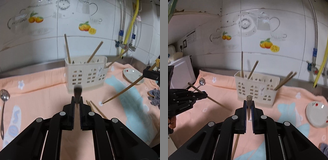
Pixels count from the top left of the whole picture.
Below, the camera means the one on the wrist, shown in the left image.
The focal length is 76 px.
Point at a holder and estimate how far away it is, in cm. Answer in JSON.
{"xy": [86, 76], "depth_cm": 29.8}
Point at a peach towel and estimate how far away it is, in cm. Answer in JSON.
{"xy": [42, 91], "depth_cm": 32.8}
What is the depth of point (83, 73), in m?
0.285
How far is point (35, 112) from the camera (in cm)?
23.8
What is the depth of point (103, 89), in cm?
36.5
